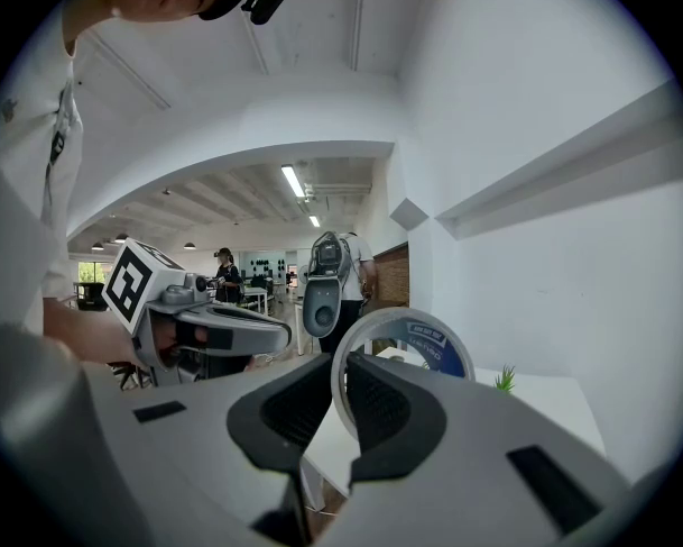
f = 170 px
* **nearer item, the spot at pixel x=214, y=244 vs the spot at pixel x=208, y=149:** the spot at pixel x=208, y=149
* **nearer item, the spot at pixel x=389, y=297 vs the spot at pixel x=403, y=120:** the spot at pixel x=403, y=120
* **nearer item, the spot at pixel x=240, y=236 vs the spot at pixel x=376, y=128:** the spot at pixel x=376, y=128
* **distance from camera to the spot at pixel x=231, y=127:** 43.2 in
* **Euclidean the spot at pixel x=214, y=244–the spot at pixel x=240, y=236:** 35.8 in
